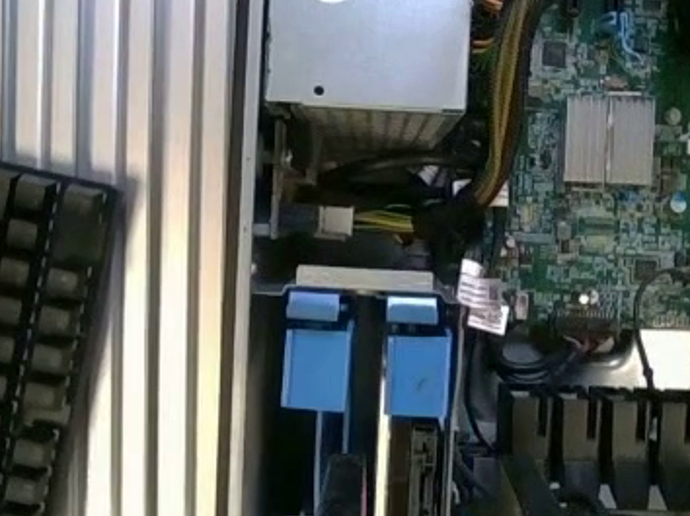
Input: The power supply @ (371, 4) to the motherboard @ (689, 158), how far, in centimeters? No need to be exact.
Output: 22 centimeters
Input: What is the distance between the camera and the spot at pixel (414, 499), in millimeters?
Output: 261 millimeters
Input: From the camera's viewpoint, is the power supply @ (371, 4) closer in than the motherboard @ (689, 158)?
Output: yes
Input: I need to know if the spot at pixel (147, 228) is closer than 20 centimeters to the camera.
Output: no
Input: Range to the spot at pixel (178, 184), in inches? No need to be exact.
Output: 16 inches
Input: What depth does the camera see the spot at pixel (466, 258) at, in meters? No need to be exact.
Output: 0.33 meters
